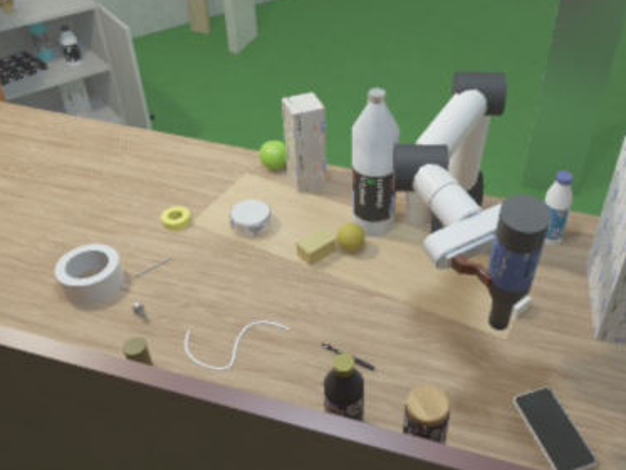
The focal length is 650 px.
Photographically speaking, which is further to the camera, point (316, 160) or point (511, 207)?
point (316, 160)

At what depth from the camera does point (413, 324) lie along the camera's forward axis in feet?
3.77

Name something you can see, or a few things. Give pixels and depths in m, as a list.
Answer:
- bottle [516, 254]: 0.748 m
- block [316, 247]: 1.261 m

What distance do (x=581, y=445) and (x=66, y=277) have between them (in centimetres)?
90.8

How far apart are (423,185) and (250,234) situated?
511 mm

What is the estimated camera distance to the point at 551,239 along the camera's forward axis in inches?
50.33

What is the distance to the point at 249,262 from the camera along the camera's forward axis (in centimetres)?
128.9

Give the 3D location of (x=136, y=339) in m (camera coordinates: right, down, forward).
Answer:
(-0.280, 0.167, 1.089)

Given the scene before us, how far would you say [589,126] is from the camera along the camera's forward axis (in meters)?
2.61

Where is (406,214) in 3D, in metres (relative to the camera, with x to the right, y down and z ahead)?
(0.200, -0.045, 1.363)

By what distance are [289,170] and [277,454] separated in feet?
2.87

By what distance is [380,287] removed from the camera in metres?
1.22

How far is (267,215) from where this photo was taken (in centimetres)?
134.0

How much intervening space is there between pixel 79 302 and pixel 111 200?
30.1 cm

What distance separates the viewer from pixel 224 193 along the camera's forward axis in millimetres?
1457

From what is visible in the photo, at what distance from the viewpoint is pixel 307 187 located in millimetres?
1446
